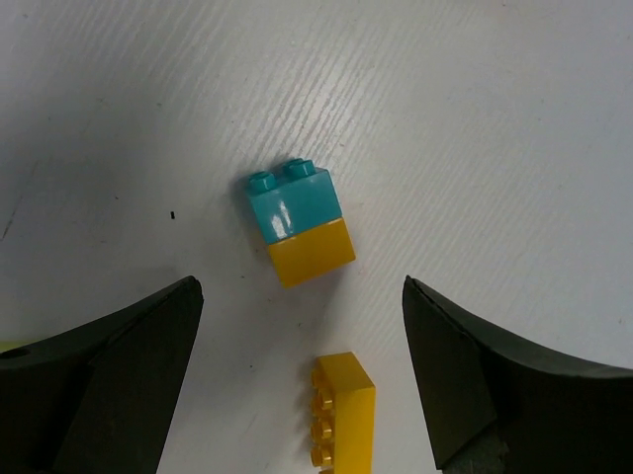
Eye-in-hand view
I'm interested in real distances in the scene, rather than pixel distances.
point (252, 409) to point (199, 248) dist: 4 inches.
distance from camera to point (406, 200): 8 inches.
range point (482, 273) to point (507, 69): 4 inches.
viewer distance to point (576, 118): 8 inches.
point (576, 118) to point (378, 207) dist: 5 inches.
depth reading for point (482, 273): 8 inches.
